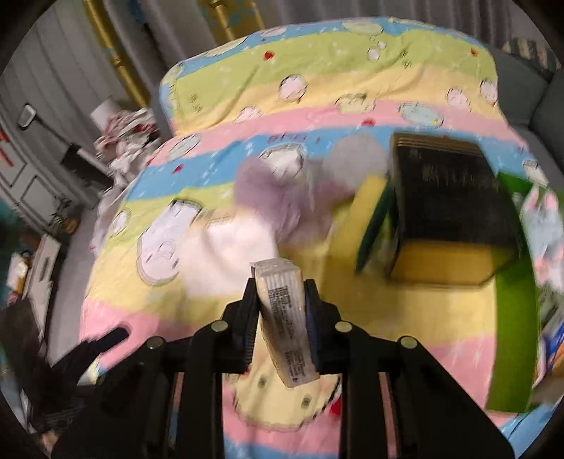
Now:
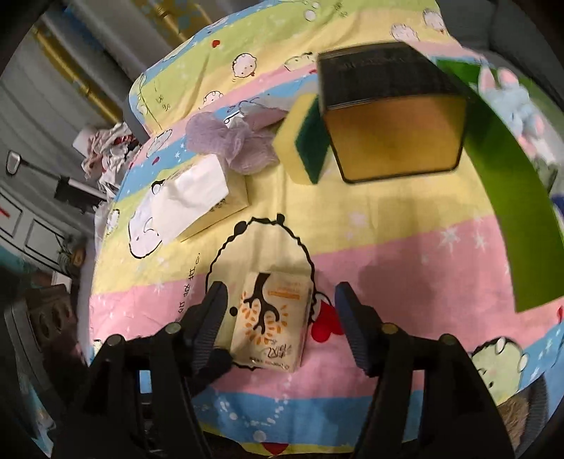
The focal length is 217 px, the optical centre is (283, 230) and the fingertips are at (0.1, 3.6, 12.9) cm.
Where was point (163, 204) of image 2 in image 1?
[195, 255]
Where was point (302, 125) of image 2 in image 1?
[368, 226]
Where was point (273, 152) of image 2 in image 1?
[325, 231]
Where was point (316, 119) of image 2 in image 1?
[379, 213]
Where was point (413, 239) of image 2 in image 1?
[428, 345]
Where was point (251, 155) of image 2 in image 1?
[303, 229]
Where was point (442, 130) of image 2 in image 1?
[483, 259]
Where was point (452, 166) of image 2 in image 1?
[478, 282]
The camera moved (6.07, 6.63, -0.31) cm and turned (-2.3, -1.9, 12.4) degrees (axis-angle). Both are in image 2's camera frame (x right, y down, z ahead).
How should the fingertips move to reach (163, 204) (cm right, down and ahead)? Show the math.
Same point in image 1: (195, 255)
Lens distortion: too large to triangulate
Estimated depth ≈ 22.4 cm
Right of the camera ≈ -14.0 cm
Down from the camera ≈ -3.0 cm
Offset = (right, down, depth) - fingertips = (-14.0, -3.0, 22.4) - (0.1, 3.6, 12.9) = (-14.1, -6.6, 9.5) cm
Between the fingers? no
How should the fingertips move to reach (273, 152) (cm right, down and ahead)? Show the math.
Same point in image 1: (325, 231)
Lens distortion: small
With the camera's turn undone = (325, 231) rotated by (2.3, 1.9, -12.4) degrees = (331, 212)
Disparity in y = 212 - 152 = 60 px
Pixels from centre = 212 - 230 = -18 px
Depth = (focal length · move down - pixels from centre · move ahead) / disparity = (217 · 6.63 - (-18) · (-0.31)) / 60 = (1438.71 - 5.58) / 60 = 1433.13 / 60 = 23.9 cm
Right of the camera ≈ -1.1 cm
Down from the camera ≈ -9.0 cm
Offset = (right, down, depth) - fingertips = (-1.1, -9.0, 23.9) - (0.1, 3.6, 12.9) = (-1.2, -12.6, 11.0) cm
Between the fingers? no
